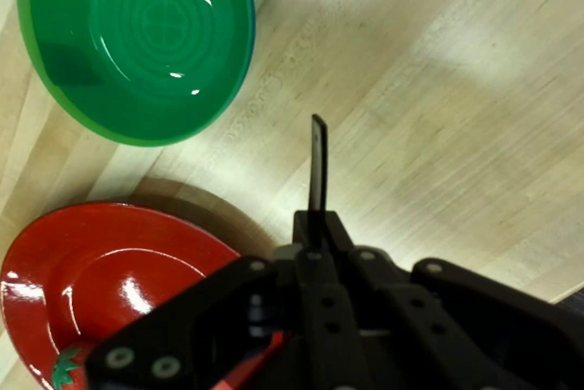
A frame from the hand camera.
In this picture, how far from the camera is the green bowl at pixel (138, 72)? 24.7 cm.
